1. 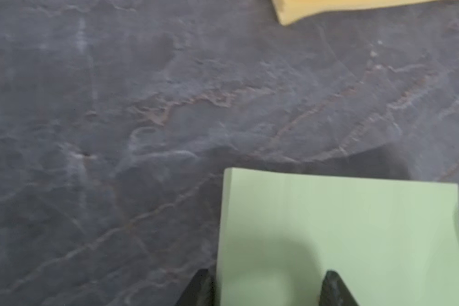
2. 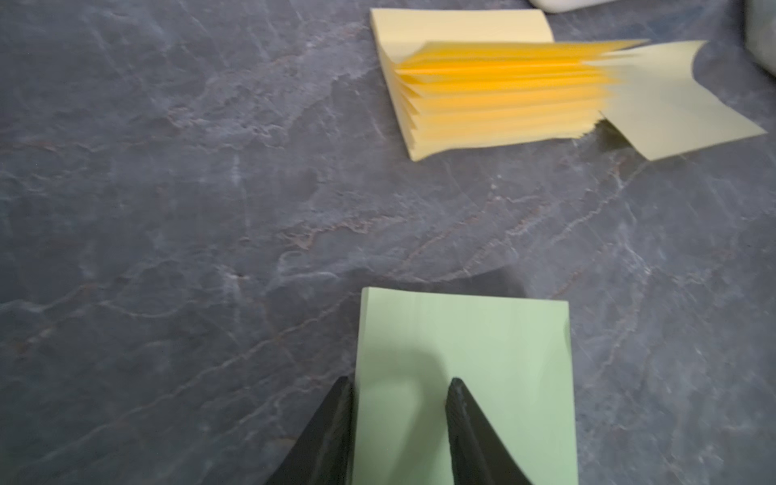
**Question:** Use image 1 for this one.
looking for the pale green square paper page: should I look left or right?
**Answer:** right

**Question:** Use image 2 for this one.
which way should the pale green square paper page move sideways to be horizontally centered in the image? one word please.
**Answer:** left

